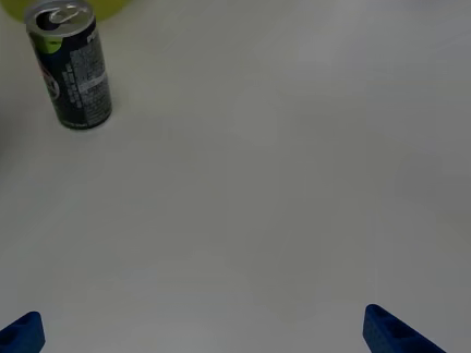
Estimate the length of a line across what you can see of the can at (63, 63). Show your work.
Real size: about 4.9 cm
Edges: (41, 71), (101, 51)
Size in pixels = sqrt((101 - 41)^2 + (71 - 51)^2) = 63 px
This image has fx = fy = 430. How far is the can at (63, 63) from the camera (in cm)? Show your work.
Distance from the camera = focal length * real size / size in pixels = 430 * 4.9 / 63 = 33.4 cm
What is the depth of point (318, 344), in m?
0.302
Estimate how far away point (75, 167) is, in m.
0.373
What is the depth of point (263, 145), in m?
0.394
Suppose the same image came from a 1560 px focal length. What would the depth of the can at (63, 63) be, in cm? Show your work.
Distance from the camera = focal length * real size / size in pixels = 1560 * 4.9 / 63 = 121.3 cm
